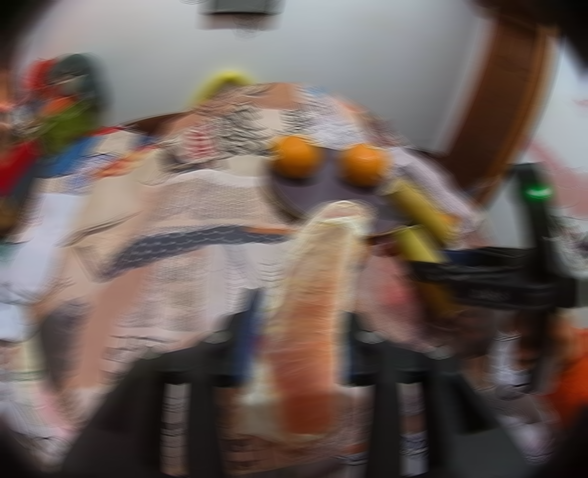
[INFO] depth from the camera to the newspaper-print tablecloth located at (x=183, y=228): 7.9 inches
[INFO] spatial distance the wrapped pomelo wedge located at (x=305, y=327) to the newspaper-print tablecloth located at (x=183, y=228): 6.6 inches
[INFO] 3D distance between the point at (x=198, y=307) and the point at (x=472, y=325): 10.0 inches
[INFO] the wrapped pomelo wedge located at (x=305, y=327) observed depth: 3.3 inches
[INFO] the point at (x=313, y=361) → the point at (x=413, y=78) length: 82.9 inches
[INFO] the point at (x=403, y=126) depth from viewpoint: 67.9 inches
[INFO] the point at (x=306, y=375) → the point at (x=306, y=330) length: 0.7 inches
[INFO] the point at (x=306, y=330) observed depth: 3.2 inches
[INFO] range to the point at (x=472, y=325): 6.4 inches
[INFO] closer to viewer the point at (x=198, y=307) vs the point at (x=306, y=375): the point at (x=306, y=375)
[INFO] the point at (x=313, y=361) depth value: 2.9 inches
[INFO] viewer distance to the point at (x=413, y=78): 52.7 inches
